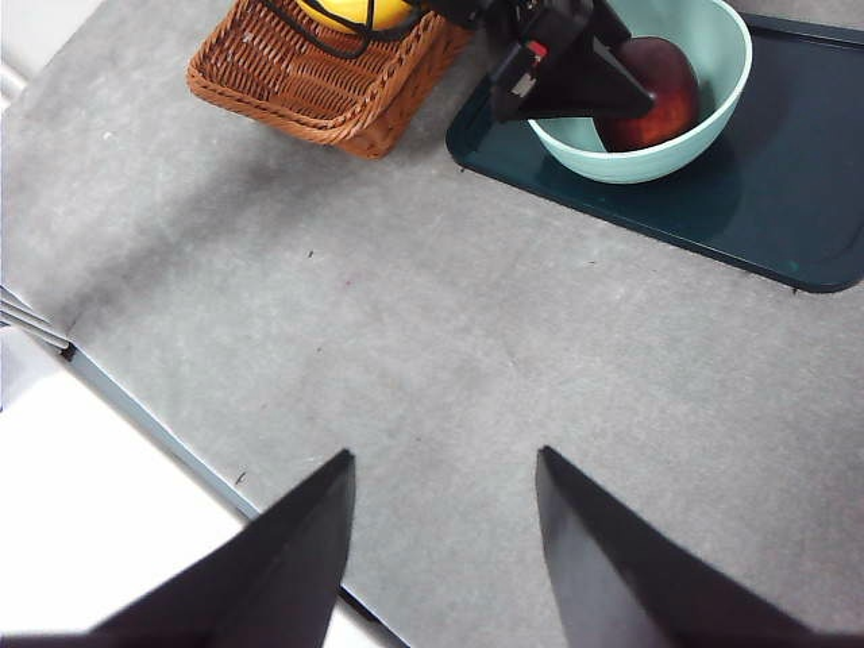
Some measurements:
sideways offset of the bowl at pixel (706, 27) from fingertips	142 mm to the right.
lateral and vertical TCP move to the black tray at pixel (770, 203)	176 mm to the right, 13 mm up.
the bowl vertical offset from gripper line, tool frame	101 mm up.
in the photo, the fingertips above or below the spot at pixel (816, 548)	Above.
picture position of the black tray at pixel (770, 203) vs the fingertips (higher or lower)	Higher.
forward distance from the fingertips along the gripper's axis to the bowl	261 mm.
